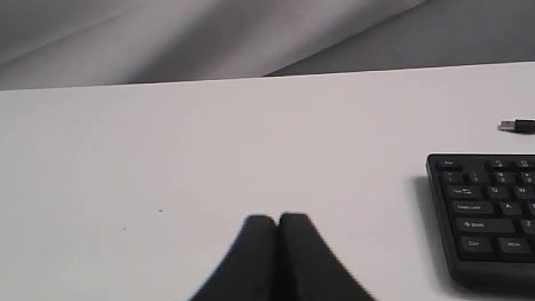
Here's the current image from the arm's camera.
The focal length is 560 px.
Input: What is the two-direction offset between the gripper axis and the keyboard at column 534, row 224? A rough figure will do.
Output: Right by 7 in, down by 5 in.
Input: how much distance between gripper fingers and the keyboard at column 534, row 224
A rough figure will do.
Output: 12 in.
